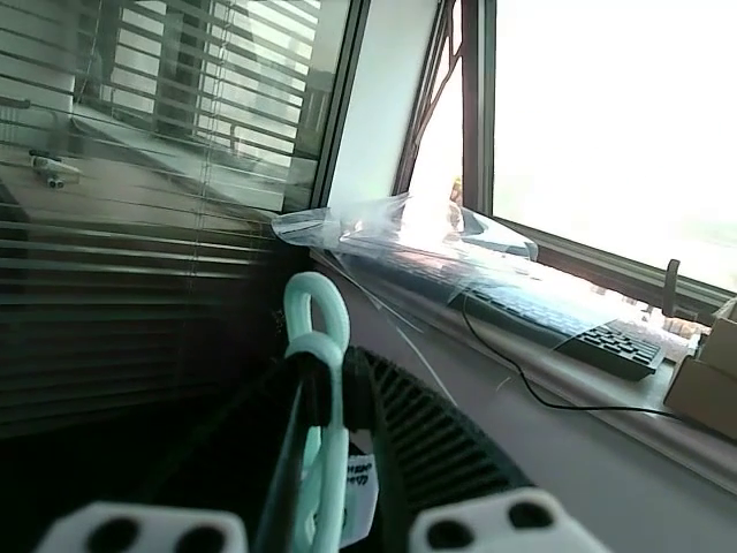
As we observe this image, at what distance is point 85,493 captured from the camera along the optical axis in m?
0.583

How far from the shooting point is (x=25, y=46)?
1.733 feet

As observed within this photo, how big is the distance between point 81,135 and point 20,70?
0.289ft

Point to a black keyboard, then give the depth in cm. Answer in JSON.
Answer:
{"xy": [565, 325], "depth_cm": 57.9}

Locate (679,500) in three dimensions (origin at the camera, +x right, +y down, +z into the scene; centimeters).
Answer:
(27.5, 20.3, 45.6)

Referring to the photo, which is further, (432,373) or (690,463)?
(432,373)

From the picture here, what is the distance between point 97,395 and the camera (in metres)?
0.704

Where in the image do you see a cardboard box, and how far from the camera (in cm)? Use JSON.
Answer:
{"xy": [704, 386], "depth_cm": 44.2}

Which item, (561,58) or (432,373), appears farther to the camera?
(561,58)

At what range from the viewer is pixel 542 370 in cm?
53.7

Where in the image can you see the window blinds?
(139, 137)

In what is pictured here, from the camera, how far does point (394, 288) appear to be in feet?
2.191

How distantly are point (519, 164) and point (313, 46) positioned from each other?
46.6 centimetres

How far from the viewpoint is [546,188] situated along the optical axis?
964 millimetres

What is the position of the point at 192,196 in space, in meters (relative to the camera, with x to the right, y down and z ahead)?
(-0.235, -0.098, 0.708)

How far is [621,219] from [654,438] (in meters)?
0.505

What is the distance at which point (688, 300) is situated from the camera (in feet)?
2.574

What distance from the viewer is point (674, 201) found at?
81.3 cm

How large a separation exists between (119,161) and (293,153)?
23.7 cm

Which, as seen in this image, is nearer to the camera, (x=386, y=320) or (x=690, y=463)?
(x=690, y=463)
